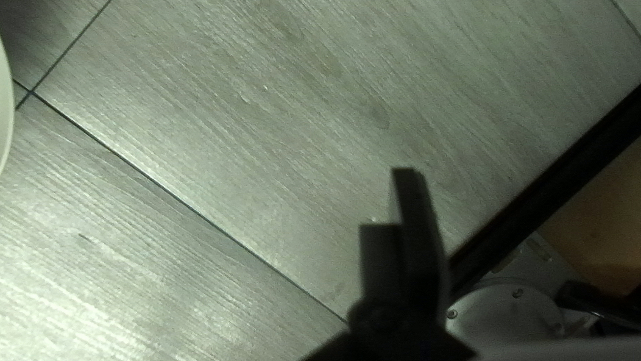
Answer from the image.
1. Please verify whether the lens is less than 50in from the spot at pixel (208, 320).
yes
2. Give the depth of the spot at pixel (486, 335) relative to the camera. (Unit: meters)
0.493m
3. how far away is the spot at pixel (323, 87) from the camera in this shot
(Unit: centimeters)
44.4cm
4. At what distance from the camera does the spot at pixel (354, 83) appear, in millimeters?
446mm
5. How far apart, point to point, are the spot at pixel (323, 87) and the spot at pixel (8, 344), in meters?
0.302m
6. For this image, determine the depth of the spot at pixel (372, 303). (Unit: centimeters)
11.1cm
